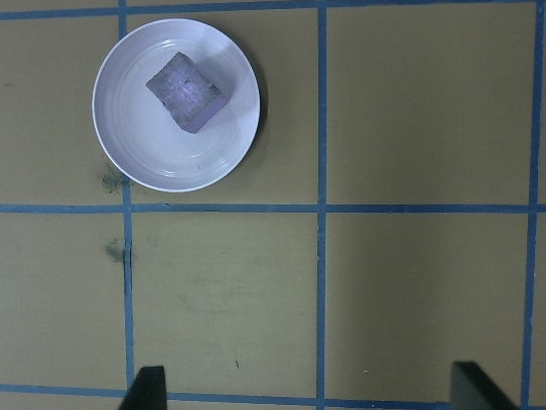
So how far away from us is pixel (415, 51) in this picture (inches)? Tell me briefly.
The depth is 21.0 inches.
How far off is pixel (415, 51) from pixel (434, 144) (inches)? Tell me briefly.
4.3 inches
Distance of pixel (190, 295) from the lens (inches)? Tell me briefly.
Around 22.7 inches.
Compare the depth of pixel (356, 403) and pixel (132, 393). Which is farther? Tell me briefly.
Pixel (356, 403) is deeper.
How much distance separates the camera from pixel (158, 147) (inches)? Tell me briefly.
I'd say 22.2 inches.
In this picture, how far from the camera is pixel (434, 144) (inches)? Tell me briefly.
Pixel (434, 144) sits about 21.2 inches away.
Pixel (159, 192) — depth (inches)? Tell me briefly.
Looks like 22.5 inches.
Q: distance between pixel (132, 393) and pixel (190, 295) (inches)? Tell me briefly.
The distance is about 18.1 inches.
